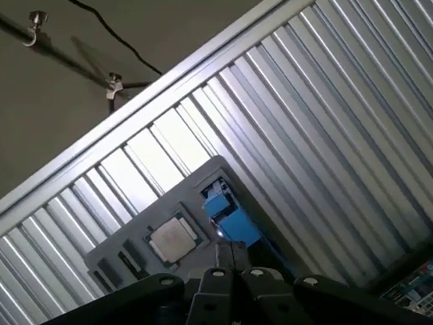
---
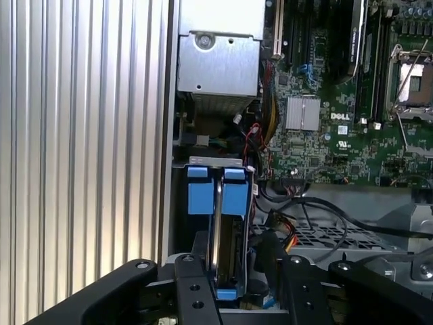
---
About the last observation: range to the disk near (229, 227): 234mm
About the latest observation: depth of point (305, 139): 363mm
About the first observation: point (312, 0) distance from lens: 375mm
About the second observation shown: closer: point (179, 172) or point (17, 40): point (179, 172)
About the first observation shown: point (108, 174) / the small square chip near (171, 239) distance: 107mm
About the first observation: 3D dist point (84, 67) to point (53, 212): 875mm
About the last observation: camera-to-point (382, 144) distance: 369mm
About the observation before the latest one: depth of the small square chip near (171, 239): 354mm
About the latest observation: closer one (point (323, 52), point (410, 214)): point (410, 214)
